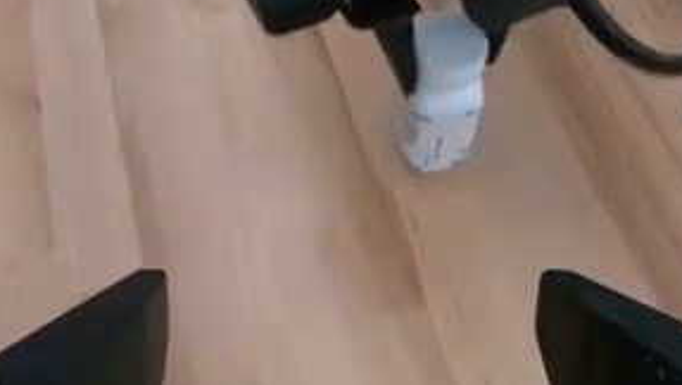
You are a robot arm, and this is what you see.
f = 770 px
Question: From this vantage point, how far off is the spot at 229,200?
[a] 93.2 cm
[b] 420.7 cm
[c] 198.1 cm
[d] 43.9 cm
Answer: [d] 43.9 cm

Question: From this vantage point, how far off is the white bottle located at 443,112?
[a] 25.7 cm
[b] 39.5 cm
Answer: [b] 39.5 cm

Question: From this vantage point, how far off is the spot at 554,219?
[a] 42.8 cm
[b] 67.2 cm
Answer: [a] 42.8 cm

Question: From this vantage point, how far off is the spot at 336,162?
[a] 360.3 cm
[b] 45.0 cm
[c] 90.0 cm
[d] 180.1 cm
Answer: [b] 45.0 cm

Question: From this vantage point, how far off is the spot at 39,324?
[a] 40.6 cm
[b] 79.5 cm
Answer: [a] 40.6 cm

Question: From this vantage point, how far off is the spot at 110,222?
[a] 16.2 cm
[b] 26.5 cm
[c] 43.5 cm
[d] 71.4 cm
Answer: [c] 43.5 cm

